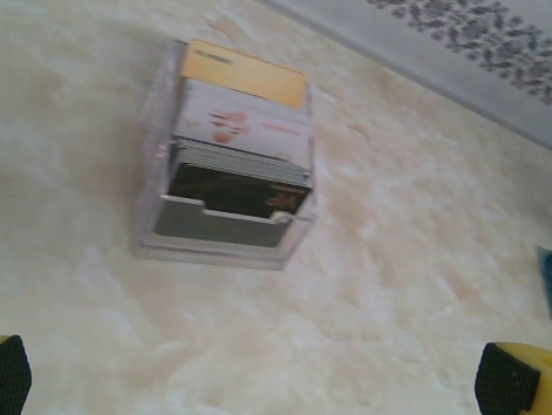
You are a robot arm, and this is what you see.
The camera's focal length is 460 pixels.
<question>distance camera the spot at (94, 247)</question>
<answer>0.258 m</answer>
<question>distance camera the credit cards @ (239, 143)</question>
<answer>0.281 m</answer>
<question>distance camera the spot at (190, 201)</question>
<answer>0.253 m</answer>
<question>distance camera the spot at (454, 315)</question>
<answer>0.399 m</answer>
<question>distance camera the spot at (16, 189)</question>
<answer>0.248 m</answer>
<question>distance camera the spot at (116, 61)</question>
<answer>0.324 m</answer>
